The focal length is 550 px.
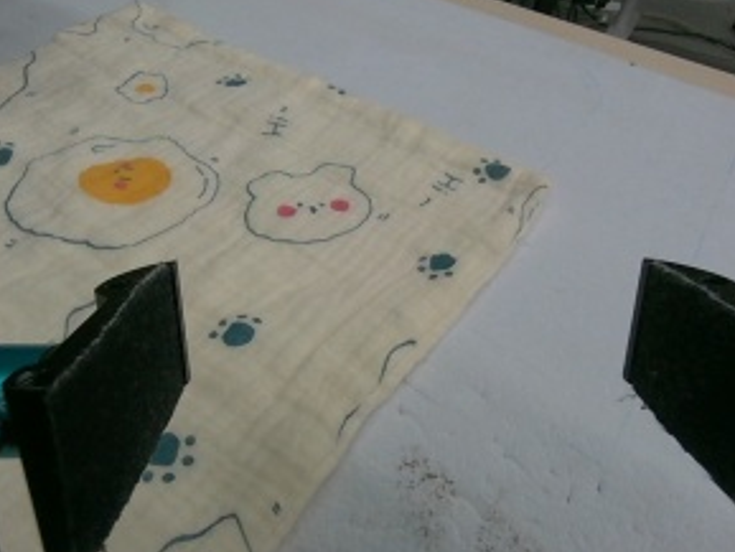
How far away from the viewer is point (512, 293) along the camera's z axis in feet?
0.690

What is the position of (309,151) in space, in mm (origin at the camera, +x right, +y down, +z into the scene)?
(-28, -59, 260)

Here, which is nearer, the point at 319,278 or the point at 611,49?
the point at 319,278

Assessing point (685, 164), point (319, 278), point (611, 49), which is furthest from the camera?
point (611, 49)

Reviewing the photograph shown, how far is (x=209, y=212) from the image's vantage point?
0.755 ft

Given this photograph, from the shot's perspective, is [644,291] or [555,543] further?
[555,543]

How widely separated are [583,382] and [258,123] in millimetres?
190

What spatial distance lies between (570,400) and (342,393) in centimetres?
7.4

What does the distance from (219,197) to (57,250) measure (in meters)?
0.067

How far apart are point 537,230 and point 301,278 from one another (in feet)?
0.332

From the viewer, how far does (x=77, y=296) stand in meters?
0.197

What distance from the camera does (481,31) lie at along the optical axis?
1.147 ft

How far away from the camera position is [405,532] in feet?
0.500

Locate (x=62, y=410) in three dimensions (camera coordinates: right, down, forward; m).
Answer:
(-0.036, 0.016, 0.064)

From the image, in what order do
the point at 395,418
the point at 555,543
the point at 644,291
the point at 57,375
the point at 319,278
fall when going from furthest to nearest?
the point at 319,278, the point at 395,418, the point at 555,543, the point at 644,291, the point at 57,375

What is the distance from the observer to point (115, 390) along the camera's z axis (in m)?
0.076

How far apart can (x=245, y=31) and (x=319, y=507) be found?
0.288 m

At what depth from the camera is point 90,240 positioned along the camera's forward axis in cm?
21.6

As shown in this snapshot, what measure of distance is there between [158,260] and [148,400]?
0.442ft

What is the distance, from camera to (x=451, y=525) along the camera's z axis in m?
0.154

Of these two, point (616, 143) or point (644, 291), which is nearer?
point (644, 291)

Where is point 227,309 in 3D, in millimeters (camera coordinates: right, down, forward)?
(-50, 12, 198)

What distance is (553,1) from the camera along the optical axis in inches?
65.77
